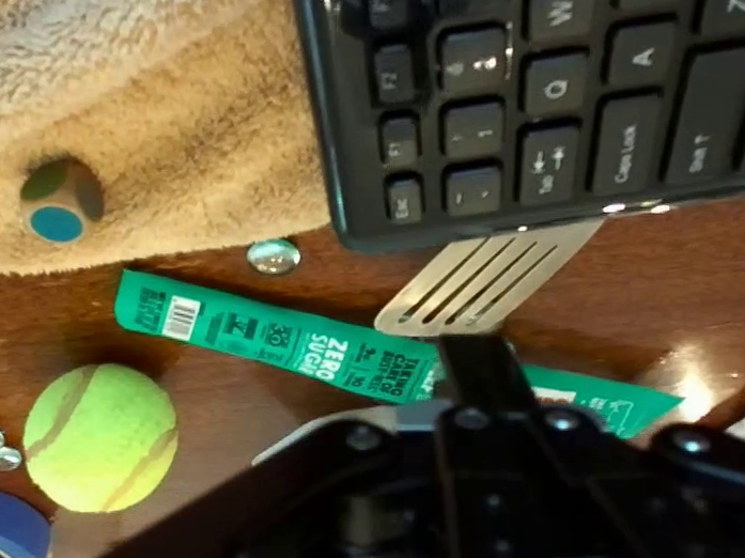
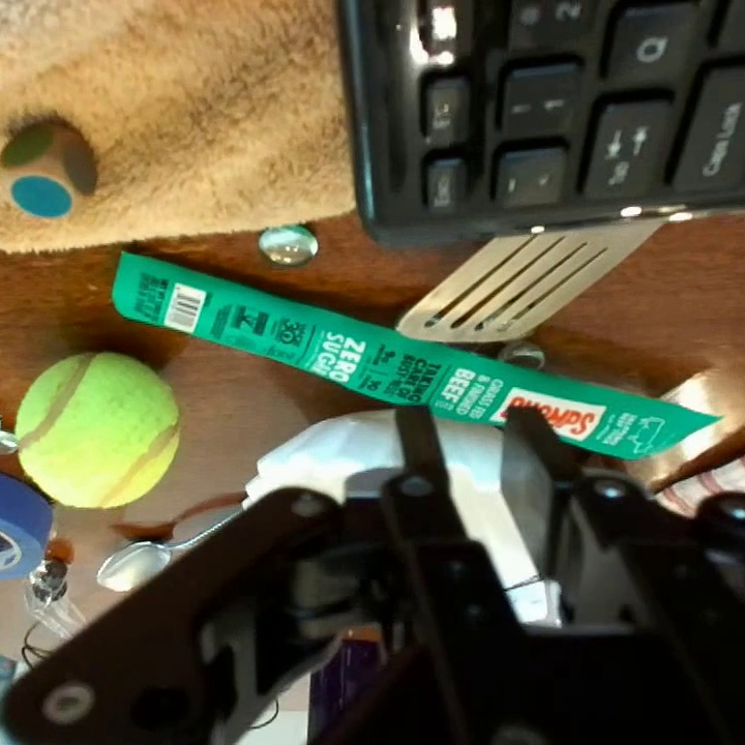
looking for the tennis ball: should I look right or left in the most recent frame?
left
